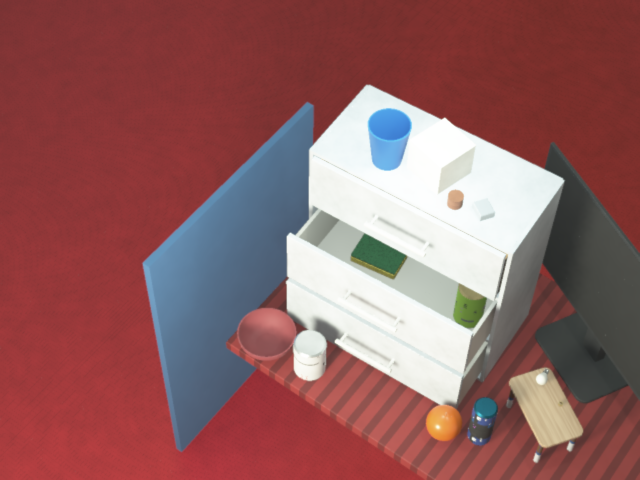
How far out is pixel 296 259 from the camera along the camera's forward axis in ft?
8.89

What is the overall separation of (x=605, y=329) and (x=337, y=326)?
603mm

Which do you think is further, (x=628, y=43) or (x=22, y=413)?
(x=628, y=43)

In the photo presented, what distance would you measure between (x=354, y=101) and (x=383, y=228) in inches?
11.42

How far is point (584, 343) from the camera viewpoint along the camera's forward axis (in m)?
2.87

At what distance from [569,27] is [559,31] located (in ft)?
0.15

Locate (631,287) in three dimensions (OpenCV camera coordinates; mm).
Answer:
(651, 99, 2548)

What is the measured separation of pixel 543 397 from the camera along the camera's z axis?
8.845ft

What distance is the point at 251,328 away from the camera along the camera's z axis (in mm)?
2892

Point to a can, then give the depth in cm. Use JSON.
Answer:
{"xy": [309, 355], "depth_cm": 274.0}

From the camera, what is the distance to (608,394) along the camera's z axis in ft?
9.22

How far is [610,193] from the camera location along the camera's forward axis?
4.22 m

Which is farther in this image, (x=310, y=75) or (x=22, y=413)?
(x=310, y=75)

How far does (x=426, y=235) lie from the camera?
99.45 inches

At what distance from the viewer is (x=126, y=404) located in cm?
370.6

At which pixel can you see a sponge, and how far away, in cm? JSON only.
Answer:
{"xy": [378, 256], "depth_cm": 278.8}

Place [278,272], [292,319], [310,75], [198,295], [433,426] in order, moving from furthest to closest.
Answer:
[310,75] → [278,272] → [198,295] → [292,319] → [433,426]

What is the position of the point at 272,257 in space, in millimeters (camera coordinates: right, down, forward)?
(-134, 49, 3442)

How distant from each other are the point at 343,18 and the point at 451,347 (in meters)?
2.40
